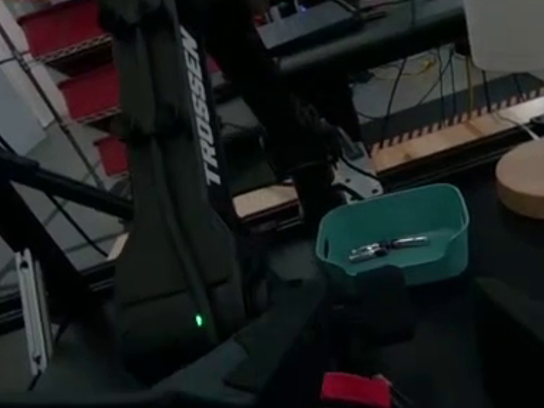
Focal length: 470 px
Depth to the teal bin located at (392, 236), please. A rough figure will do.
roughly 0.52 metres

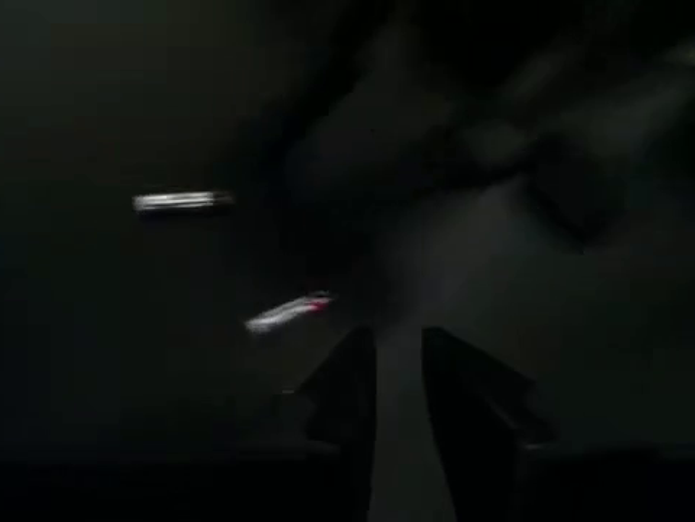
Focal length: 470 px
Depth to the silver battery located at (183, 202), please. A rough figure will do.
roughly 0.24 metres

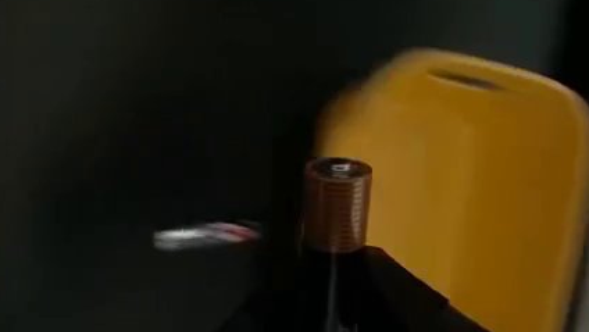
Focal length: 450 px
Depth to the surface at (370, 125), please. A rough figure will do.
roughly 0.22 metres

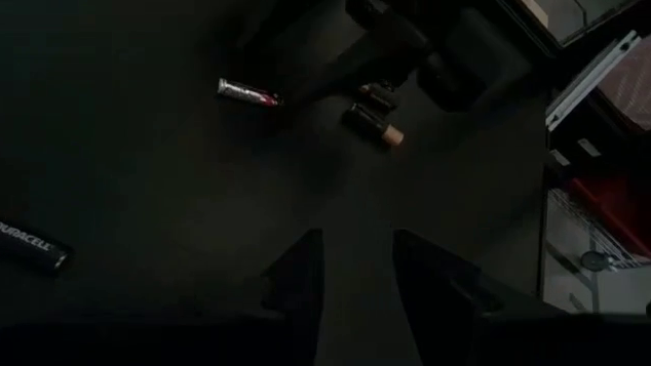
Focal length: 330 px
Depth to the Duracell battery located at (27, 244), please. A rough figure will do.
roughly 0.14 metres

